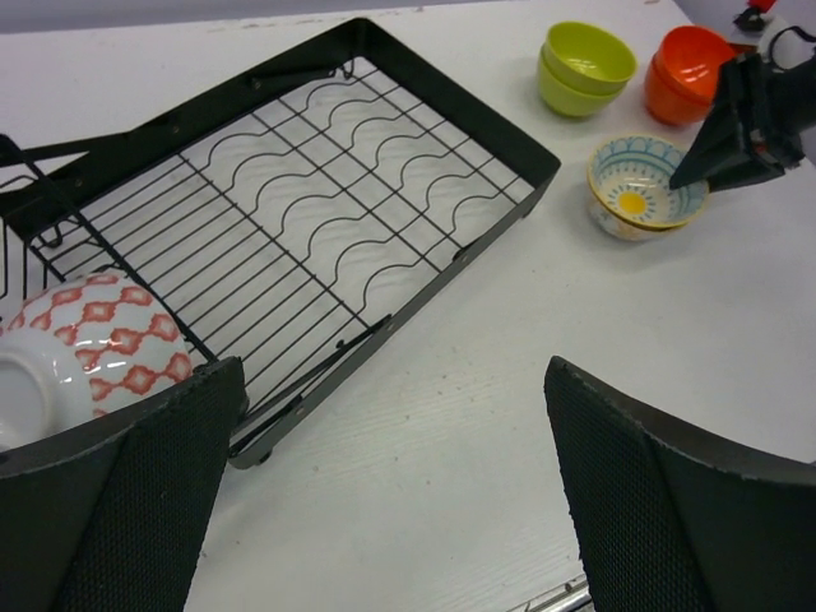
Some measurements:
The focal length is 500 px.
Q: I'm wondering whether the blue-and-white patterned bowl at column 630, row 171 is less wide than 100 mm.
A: No.
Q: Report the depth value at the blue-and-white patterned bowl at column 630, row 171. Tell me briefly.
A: About 553 mm from the camera.
